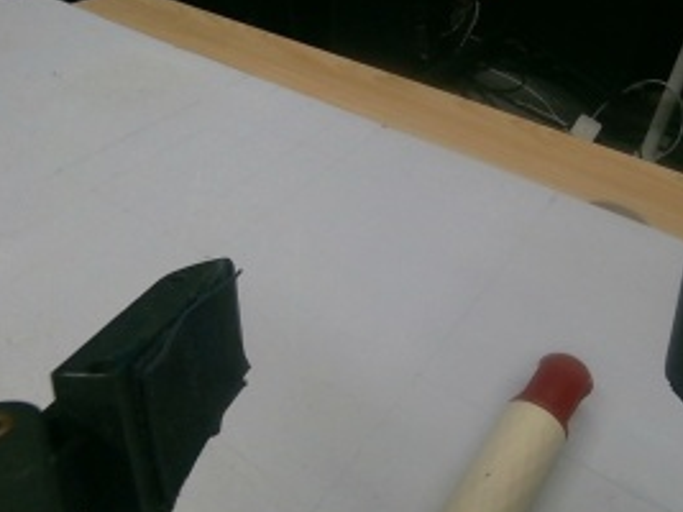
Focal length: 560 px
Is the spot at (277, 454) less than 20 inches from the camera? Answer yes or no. yes
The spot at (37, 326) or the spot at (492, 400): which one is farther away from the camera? the spot at (37, 326)
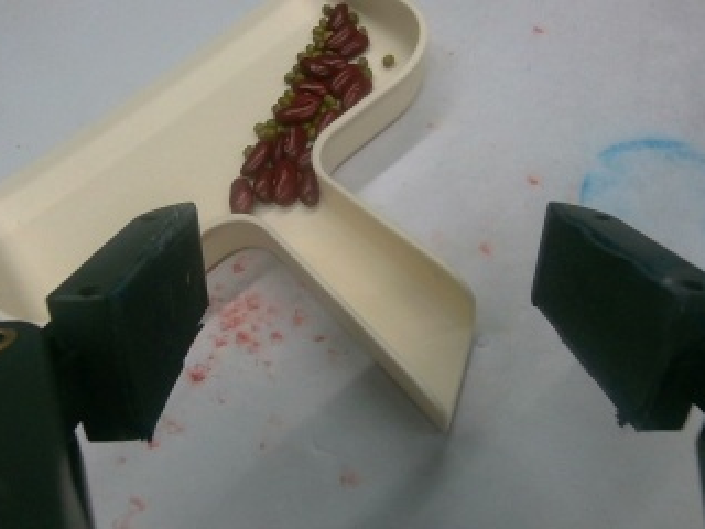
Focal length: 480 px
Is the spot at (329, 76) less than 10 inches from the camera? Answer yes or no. yes
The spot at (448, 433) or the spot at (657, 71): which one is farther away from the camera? the spot at (657, 71)
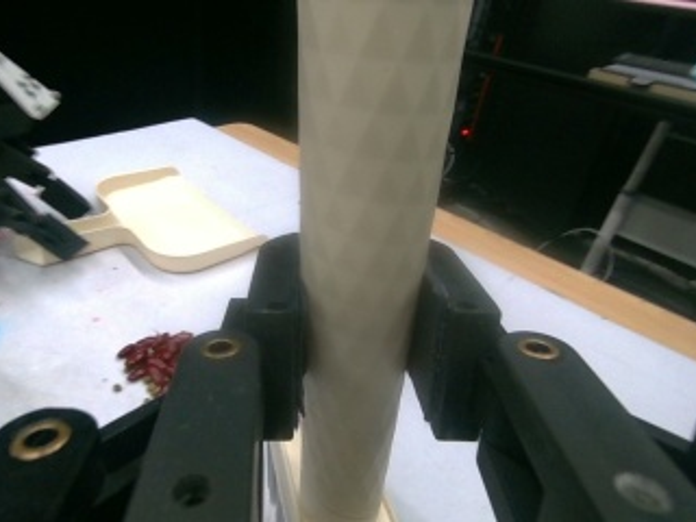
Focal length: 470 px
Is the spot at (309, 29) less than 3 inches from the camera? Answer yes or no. yes
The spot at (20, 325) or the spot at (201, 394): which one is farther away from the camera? the spot at (20, 325)
